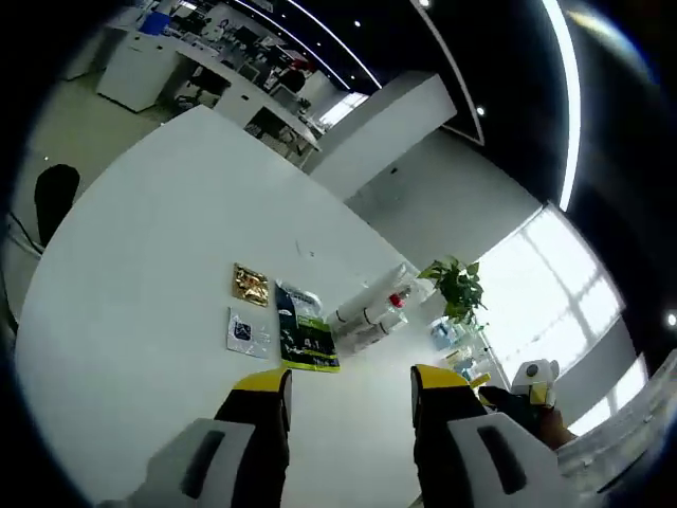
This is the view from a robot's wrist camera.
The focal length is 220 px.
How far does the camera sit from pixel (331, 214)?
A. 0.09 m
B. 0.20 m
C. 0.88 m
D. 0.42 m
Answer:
C.
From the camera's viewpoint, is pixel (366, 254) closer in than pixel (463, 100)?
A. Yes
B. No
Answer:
A.
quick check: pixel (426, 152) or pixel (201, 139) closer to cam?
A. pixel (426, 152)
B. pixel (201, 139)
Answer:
B.
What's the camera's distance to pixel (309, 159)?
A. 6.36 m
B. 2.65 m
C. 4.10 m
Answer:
B.
